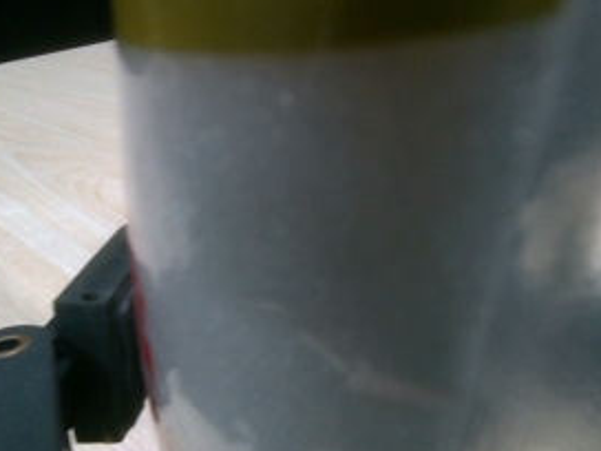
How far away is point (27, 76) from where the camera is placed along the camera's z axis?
49.8 centimetres

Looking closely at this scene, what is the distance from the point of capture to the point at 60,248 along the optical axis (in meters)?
0.24

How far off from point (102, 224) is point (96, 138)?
5.19 inches

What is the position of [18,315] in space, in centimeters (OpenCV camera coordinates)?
(-11.9, 3.8, 19.9)

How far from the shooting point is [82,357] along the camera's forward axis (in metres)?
0.07

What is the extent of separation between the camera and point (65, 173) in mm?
311

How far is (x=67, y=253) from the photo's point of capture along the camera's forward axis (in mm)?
236

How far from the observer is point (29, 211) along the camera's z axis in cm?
27.0

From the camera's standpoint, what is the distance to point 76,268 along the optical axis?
0.23 m

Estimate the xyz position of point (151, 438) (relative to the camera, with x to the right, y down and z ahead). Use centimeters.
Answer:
(-4.8, 6.8, 15.2)

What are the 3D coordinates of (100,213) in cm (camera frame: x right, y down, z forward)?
(-11.4, -0.7, 26.8)

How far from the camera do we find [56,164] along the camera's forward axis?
32.2 centimetres

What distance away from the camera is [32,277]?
0.22 m
